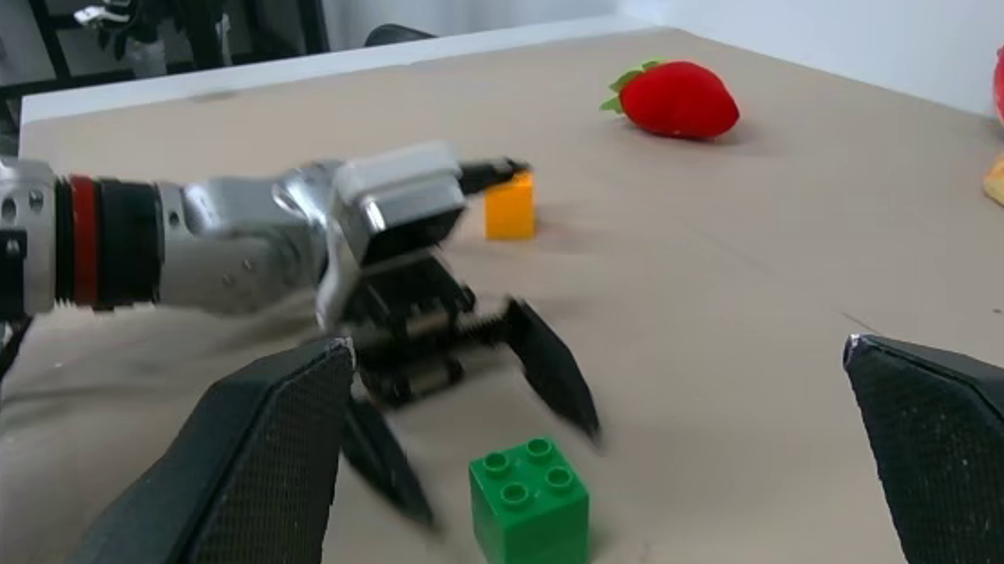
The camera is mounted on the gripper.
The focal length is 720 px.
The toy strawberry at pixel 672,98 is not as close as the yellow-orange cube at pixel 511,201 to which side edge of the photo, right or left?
left
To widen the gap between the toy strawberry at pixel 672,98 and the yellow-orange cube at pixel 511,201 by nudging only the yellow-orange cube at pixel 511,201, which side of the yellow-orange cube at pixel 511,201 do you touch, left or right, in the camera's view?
right
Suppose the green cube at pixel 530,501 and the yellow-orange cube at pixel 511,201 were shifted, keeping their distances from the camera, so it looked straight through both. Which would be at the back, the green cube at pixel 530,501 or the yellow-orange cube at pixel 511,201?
the yellow-orange cube
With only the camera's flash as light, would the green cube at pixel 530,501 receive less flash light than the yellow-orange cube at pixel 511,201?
no
